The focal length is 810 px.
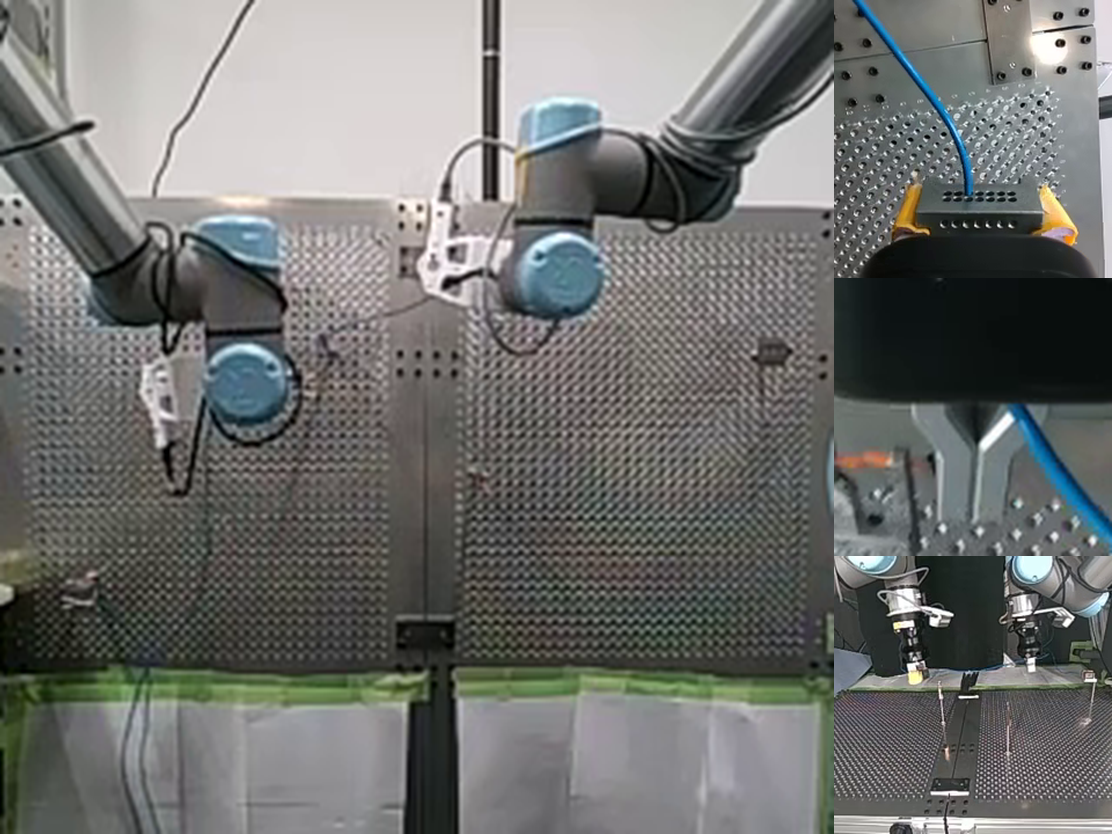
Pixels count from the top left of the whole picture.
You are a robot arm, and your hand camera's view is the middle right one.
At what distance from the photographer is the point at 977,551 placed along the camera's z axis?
0.43m

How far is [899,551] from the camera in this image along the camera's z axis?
30.2 cm

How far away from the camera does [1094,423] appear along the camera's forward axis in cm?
48.3

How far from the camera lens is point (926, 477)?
461 millimetres

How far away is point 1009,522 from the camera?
0.44 m

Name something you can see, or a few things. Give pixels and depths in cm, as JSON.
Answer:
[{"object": "clip", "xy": [875, 533], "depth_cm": 29.9}]
